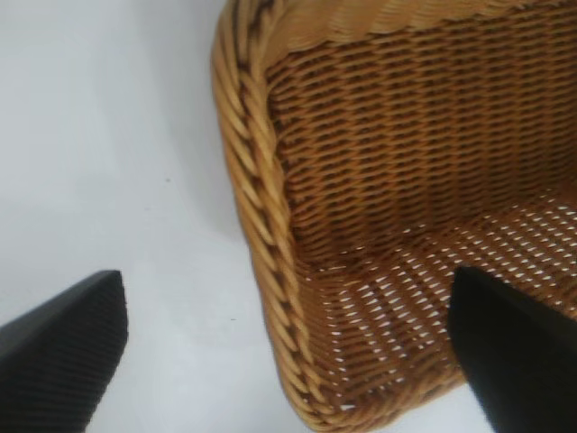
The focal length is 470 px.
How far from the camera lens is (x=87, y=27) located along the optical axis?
205 millimetres

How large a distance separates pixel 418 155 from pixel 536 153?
88mm

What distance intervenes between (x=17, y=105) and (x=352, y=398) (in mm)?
194

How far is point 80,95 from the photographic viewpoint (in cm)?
21.2

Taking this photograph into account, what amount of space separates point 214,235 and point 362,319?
0.301 feet

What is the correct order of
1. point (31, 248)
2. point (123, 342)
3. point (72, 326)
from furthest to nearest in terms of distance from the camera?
1. point (31, 248)
2. point (123, 342)
3. point (72, 326)

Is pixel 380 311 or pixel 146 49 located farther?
pixel 380 311

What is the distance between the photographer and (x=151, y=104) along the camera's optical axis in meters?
0.224

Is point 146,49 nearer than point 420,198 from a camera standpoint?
Yes

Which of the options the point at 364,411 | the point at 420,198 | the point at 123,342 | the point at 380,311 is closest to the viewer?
the point at 123,342

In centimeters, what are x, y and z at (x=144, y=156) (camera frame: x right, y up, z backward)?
(-7.4, 2.3, -23.0)

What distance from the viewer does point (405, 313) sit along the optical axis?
0.247 meters

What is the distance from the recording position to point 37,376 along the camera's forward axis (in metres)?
0.084

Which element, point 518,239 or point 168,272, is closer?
point 168,272

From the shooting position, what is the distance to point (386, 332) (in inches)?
9.37

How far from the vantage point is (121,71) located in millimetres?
215

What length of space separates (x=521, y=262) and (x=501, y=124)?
82 millimetres

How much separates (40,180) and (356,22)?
16.3 centimetres

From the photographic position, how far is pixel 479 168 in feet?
0.939

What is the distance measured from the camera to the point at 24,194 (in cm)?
21.6

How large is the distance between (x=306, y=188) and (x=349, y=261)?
5.4cm

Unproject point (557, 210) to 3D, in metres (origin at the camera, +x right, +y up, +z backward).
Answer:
(0.168, -0.004, -0.300)

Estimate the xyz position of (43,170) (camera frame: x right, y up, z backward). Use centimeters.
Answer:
(-11.5, 1.5, -21.6)
